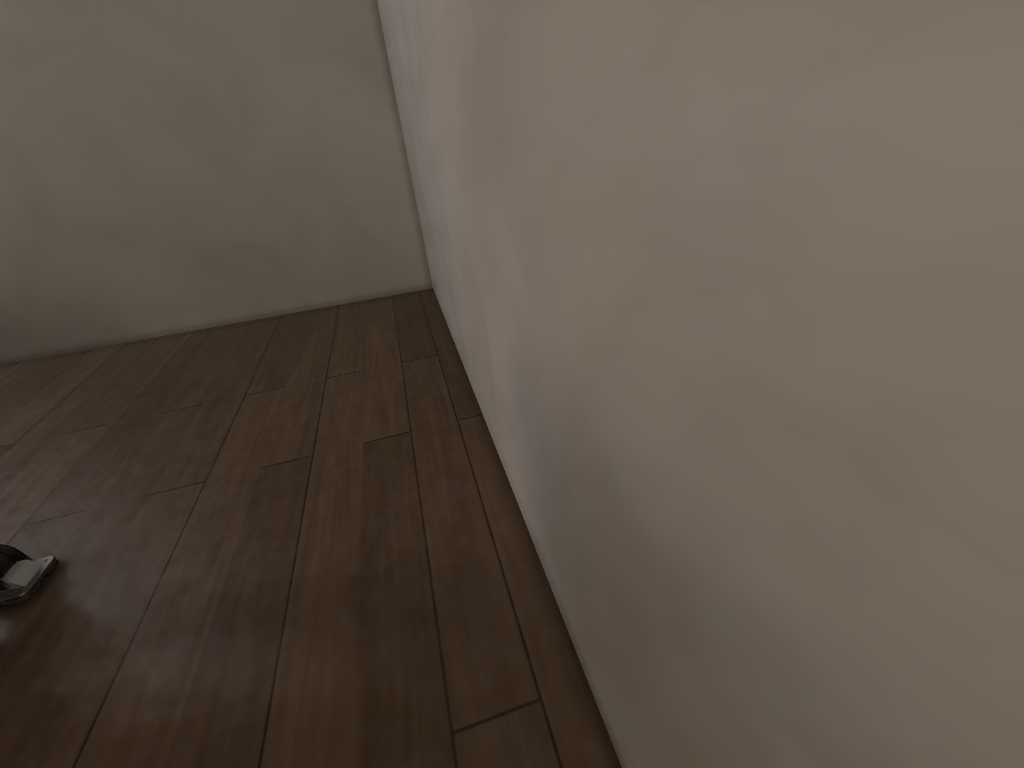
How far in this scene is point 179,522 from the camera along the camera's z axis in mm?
1016

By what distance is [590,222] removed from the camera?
301 millimetres

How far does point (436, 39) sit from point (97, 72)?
1725 millimetres

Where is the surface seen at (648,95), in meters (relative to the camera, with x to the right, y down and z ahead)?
(0.069, -0.146, 0.209)

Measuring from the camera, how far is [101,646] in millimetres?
776

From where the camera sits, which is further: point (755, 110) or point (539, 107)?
point (539, 107)

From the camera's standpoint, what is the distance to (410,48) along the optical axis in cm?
101.4

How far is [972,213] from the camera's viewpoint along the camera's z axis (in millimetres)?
103

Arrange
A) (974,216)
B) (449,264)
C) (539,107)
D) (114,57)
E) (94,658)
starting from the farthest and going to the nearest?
(114,57) > (449,264) > (94,658) > (539,107) > (974,216)

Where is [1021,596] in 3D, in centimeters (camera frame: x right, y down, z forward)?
(13.5, 5.6, 11.0)

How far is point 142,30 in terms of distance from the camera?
1501mm

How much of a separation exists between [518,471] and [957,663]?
0.75m

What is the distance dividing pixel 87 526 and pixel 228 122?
1.57 metres

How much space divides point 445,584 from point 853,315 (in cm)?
84.1

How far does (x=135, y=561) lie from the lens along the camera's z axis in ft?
3.05

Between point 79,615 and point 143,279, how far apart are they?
1625 mm

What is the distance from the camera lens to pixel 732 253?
0.18 m

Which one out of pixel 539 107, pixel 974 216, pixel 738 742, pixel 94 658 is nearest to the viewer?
pixel 974 216

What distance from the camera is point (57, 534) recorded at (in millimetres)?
1016

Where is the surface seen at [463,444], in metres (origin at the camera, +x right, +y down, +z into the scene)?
(-0.137, 0.171, 1.170)

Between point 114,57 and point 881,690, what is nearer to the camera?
point 881,690

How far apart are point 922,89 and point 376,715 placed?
2.841 ft

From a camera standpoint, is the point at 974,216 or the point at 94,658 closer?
the point at 974,216
